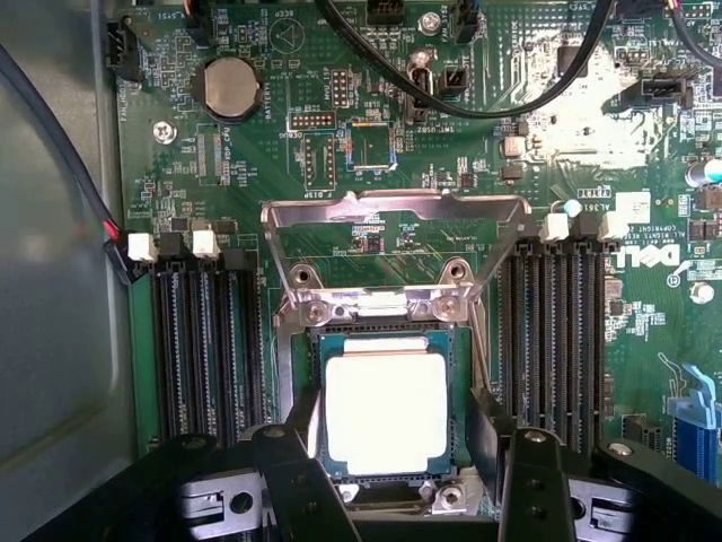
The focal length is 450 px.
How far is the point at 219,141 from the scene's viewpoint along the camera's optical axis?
6.22 inches

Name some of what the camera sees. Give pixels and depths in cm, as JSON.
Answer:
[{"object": "green motherboard", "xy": [451, 113], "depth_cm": 14.5}, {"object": "cpu", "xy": [386, 411], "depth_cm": 15.7}]

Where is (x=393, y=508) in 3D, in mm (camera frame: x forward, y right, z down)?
(163, 12, 86)

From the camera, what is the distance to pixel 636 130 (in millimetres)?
162

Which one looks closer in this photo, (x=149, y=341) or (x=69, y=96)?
(x=69, y=96)

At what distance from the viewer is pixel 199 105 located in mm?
157

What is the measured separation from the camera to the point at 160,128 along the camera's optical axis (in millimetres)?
157

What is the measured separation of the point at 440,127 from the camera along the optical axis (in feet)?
0.526

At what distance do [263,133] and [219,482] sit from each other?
11.5 cm

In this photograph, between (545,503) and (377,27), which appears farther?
(377,27)

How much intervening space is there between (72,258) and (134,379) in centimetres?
5.2

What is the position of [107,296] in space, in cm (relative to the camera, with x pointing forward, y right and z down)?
(15.2, -8.7, 0.7)

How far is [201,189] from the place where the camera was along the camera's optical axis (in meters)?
0.159

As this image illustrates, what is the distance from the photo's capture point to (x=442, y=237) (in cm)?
16.2

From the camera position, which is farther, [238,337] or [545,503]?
[238,337]

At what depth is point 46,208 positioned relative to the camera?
0.122m

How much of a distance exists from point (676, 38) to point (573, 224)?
83mm

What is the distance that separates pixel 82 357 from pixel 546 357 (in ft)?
0.515
